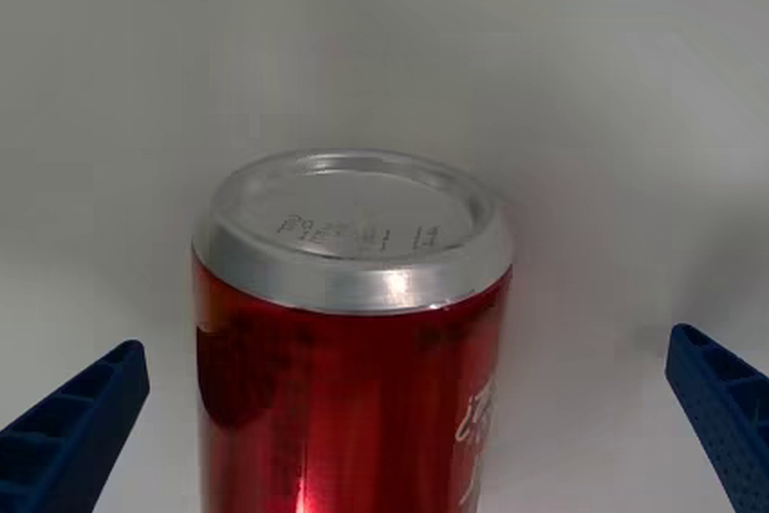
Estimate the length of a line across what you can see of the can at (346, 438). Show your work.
True size: about 4.8 cm
Edges: (201, 438), (486, 438)
Apparent size = 486 - 201 = 285 px
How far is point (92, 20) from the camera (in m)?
0.142
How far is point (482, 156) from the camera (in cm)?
13.6
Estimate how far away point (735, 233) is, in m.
0.131
